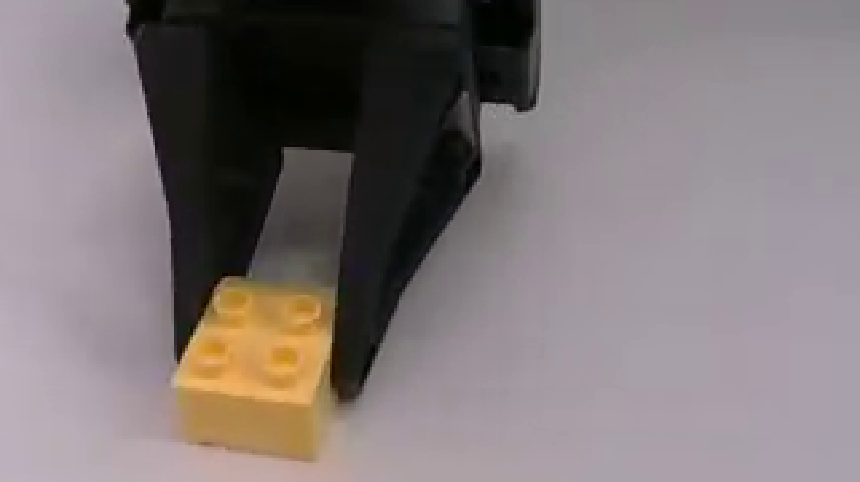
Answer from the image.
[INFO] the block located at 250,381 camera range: 22.6 centimeters
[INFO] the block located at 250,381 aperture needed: 3.2 centimeters
